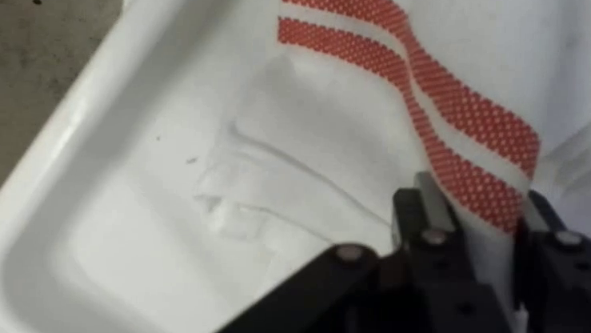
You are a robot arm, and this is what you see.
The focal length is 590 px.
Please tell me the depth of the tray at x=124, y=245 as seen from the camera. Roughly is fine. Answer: ~22 centimeters
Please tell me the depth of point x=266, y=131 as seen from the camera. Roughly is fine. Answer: ~19 centimeters
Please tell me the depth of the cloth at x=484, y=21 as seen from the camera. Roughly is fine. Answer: ~13 centimeters
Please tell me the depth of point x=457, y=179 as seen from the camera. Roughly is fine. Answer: ~14 centimeters
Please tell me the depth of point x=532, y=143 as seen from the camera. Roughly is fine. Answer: ~13 centimeters
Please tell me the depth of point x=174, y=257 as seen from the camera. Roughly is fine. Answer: ~22 centimeters
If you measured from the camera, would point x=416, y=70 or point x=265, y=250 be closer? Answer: point x=416, y=70
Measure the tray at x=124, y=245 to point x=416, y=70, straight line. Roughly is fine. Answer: ~13 centimeters
